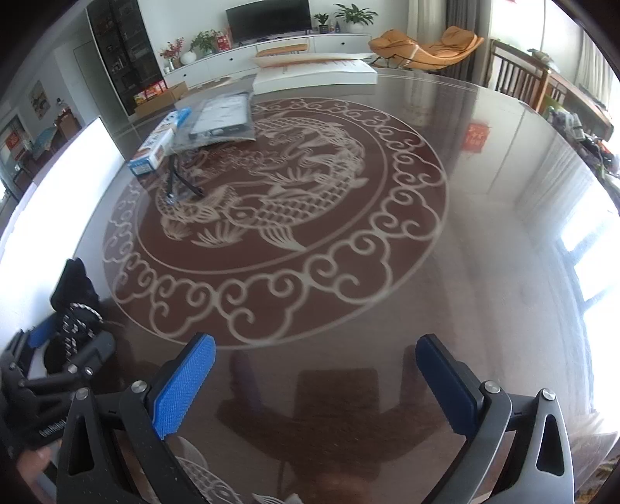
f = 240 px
Is the surface at (428, 97) less than 50 centimeters from the camera? (yes/no) yes
The surface at (297, 304) or the surface at (494, 177): which one is farther away from the camera? the surface at (494, 177)
Ranking the surface at (416, 281) and the surface at (479, 155) by distance from the camera, which comes out farther? the surface at (479, 155)
What distance is there between the surface at (297, 304) and the surface at (494, 333)? A rough figure will do. ~13 centimeters
Estimate the camera's range to the surface at (494, 333). A rough figure will do. ~11 centimeters
how far the surface at (494, 177) from the surface at (416, 281)
A rough figure will do. ~16 centimeters
